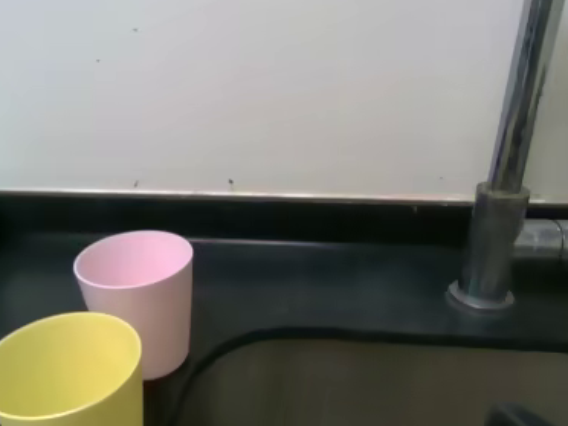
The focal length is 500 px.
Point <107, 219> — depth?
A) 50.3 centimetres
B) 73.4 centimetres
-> A
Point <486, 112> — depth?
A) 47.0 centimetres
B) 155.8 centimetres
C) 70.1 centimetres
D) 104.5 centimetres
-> A
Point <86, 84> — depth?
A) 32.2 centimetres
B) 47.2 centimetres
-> B
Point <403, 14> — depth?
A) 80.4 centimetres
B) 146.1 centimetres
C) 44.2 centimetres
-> C
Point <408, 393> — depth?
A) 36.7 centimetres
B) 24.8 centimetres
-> A
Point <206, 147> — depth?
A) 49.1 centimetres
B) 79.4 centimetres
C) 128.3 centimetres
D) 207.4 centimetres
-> A
